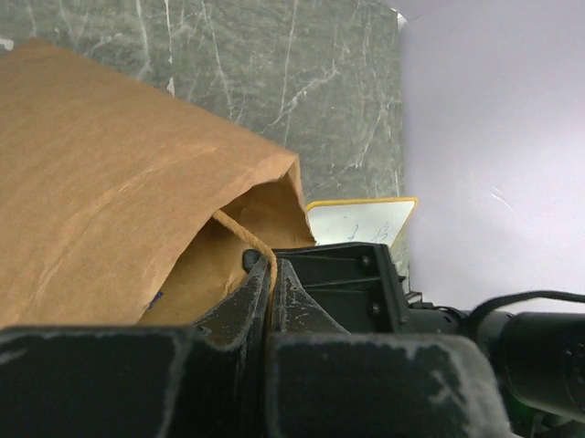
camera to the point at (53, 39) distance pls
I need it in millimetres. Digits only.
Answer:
396
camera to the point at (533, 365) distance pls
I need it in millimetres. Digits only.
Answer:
190
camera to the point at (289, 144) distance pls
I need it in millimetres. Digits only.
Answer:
637
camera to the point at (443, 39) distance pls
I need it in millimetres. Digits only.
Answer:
848
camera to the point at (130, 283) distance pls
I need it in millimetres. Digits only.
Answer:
145
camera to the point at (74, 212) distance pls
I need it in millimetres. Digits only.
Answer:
167
